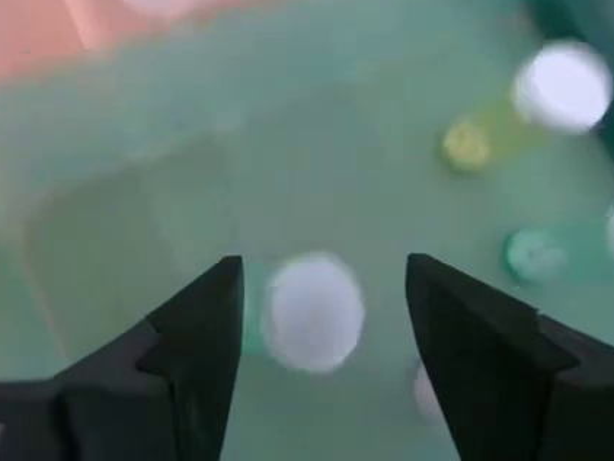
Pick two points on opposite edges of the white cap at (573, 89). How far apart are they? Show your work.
True size ≈ 2.9 cm
Opposite edges: (521, 68), (609, 103)
Size in the image = √((609 - 521)² + (103 - 68)²) = 95 px
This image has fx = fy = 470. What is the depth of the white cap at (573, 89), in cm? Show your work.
Distance = focal length · true size / size in the image = 470 · 2.9 / 95 = 14.3 cm
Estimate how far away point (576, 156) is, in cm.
21.6
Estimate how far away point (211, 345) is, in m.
0.07
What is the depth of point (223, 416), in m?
0.09
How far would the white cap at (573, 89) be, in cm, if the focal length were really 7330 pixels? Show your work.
Distance = focal length · true size / size in the image = 7330 · 2.9 / 95 = 223.8 cm
